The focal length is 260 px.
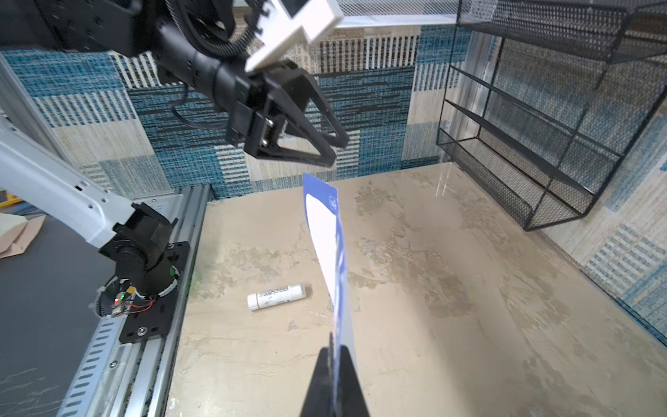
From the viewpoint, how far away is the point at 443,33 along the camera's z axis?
65.5cm

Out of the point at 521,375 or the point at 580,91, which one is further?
the point at 580,91

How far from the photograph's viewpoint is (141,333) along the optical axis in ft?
1.341

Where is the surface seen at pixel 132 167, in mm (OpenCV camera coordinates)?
(-508, -97, 667)

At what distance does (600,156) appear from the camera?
0.461m

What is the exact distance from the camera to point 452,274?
0.489 m

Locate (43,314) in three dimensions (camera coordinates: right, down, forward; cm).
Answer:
(-49.9, 17.0, 44.6)

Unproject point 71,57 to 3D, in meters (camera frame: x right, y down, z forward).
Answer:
(-0.516, -0.278, 0.525)

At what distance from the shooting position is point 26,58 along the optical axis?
0.509 meters

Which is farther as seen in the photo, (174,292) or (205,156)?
(205,156)

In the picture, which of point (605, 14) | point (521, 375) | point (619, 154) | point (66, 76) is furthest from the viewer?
point (66, 76)

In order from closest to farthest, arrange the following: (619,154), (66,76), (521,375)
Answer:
(521,375) → (619,154) → (66,76)

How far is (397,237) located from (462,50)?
49.4 centimetres

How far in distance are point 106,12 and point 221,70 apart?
0.086m

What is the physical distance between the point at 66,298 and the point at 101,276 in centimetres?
5.6

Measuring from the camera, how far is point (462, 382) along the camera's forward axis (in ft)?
1.161

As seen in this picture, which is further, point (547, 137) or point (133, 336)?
point (547, 137)

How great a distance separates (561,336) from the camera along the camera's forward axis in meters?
0.398

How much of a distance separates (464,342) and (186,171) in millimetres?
725

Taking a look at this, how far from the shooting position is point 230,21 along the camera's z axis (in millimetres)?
244

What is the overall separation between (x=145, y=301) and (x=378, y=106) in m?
0.661

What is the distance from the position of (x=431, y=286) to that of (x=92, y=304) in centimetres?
60.0

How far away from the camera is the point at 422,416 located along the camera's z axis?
327 mm
